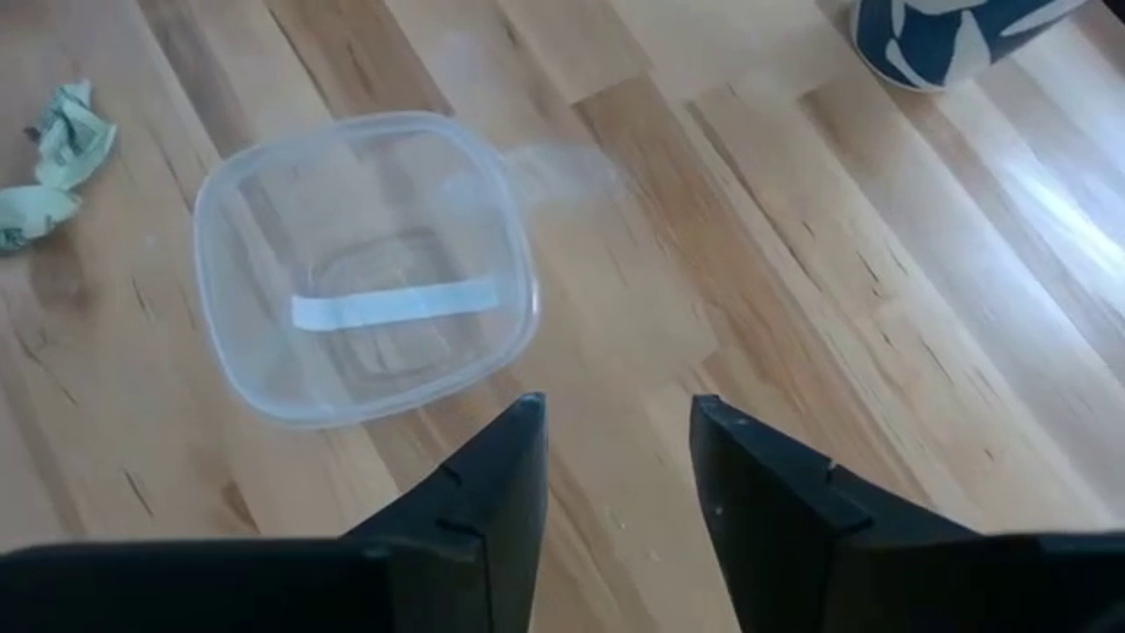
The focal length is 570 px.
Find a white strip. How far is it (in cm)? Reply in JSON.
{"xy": [391, 308], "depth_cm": 21.0}
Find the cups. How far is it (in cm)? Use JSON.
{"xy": [943, 36], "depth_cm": 22.6}
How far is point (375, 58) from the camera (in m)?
0.24
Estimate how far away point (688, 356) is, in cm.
21.7
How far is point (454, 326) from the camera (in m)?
0.21
